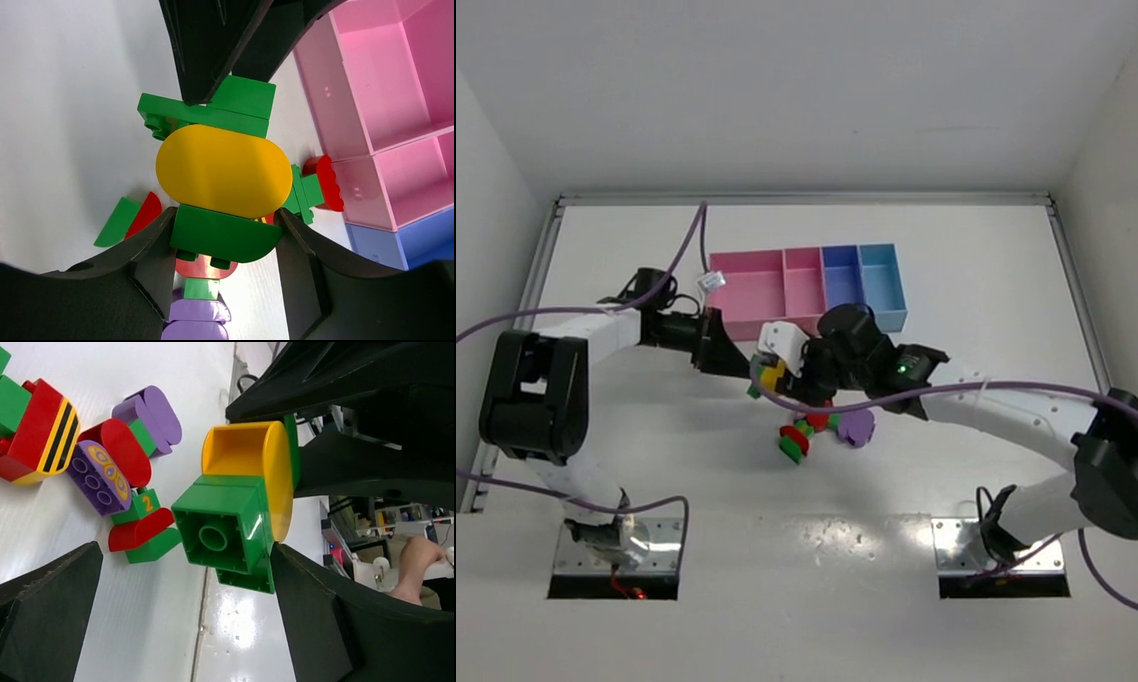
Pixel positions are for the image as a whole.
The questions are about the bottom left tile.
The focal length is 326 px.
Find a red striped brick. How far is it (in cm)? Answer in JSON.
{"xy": [38, 437], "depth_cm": 20.7}
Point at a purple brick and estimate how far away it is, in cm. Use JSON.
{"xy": [150, 416], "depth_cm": 30.8}
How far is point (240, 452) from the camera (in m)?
0.150
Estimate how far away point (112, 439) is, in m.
0.261
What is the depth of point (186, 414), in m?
0.421
